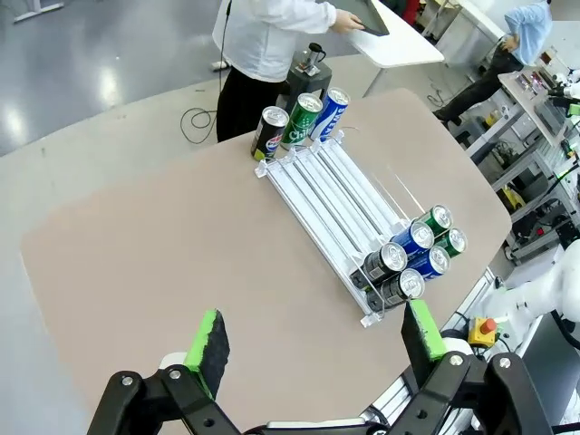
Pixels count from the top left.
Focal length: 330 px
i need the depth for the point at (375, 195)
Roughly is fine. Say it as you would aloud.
Seven hundred thirty-eight millimetres.
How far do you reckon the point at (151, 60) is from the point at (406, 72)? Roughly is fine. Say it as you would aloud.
Two thousand two hundred fifteen millimetres.
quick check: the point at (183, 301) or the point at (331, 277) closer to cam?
The point at (183, 301).
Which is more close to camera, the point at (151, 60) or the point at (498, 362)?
The point at (498, 362).
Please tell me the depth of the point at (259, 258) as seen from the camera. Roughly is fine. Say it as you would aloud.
Five hundred eighty-nine millimetres.
